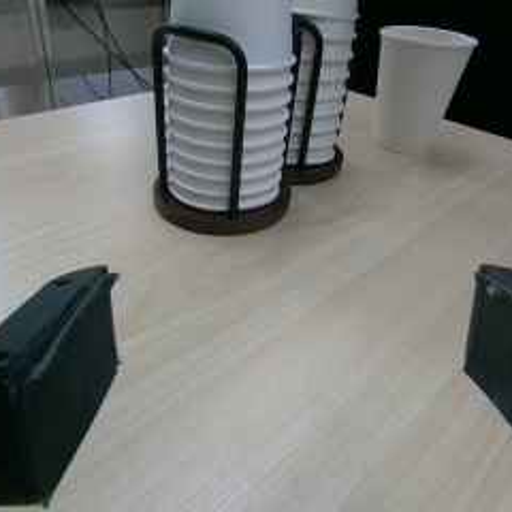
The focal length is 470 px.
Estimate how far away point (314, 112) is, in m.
0.333
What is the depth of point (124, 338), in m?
0.225
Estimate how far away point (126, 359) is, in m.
0.215
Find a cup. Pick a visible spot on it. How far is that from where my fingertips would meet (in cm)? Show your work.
Where the fingertips would meet: at (295, 286), depth ≈ 11.4 cm
Cup: at (423, 58), depth ≈ 37.5 cm
Ahead = object depth - fingertip depth = 37.5 - 11.4 = 26.1 cm
Right of the fingertips ≈ 12.6 cm
Down from the fingertips ≈ -16.8 cm
Straight-line distance = √(ahead² + right² + down²) = √(26.1² + 12.6² + (-16.8)²) = 33.5 cm
